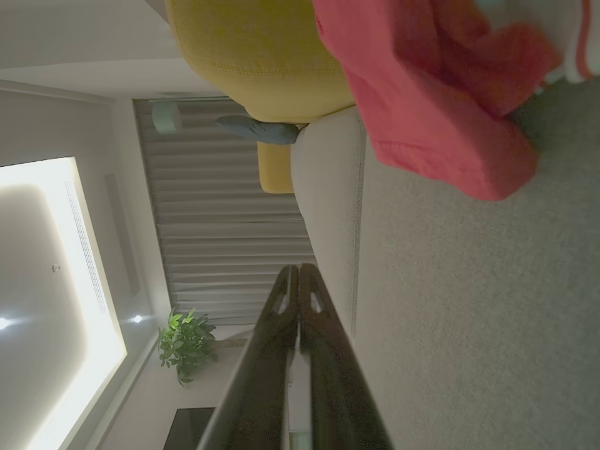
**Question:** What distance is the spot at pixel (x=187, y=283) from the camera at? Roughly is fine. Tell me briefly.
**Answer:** Looking through the camera, the spot at pixel (x=187, y=283) is about 4.2 meters away.

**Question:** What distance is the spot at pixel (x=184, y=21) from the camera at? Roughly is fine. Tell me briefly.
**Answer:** Looking through the camera, the spot at pixel (x=184, y=21) is about 0.5 meters away.

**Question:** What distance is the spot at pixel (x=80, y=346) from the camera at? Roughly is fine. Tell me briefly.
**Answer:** Looking through the camera, the spot at pixel (x=80, y=346) is about 3.0 meters away.

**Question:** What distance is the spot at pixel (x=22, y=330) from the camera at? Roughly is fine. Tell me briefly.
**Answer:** Looking through the camera, the spot at pixel (x=22, y=330) is about 2.3 meters away.

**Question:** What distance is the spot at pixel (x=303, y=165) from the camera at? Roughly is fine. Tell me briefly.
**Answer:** Looking through the camera, the spot at pixel (x=303, y=165) is about 1.6 meters away.

